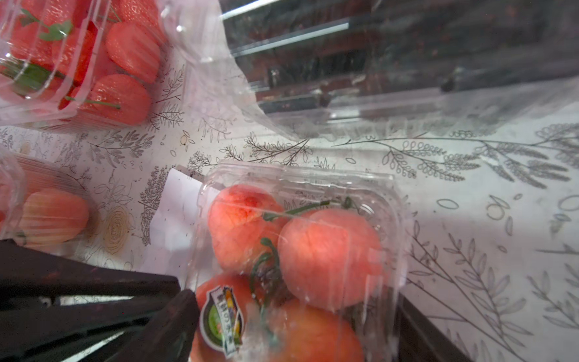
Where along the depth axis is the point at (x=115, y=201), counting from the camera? 8.0in
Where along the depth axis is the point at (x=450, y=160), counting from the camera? 4.1in
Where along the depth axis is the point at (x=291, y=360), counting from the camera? 3.0in
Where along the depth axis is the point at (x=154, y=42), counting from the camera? 7.5in
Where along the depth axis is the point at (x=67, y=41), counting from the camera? 6.4in
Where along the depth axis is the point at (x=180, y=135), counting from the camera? 7.2in
